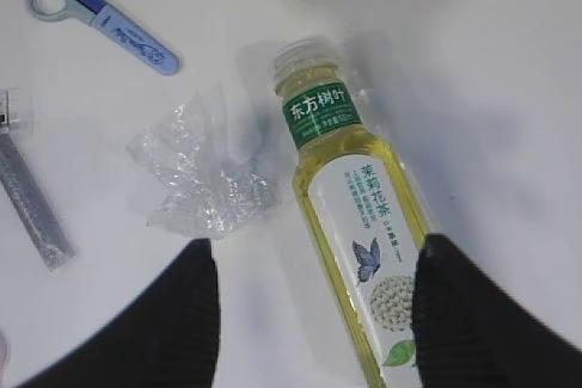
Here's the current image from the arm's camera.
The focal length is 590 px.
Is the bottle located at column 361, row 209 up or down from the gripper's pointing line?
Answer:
down
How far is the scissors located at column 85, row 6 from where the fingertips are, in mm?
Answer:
346
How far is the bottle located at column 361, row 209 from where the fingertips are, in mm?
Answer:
182
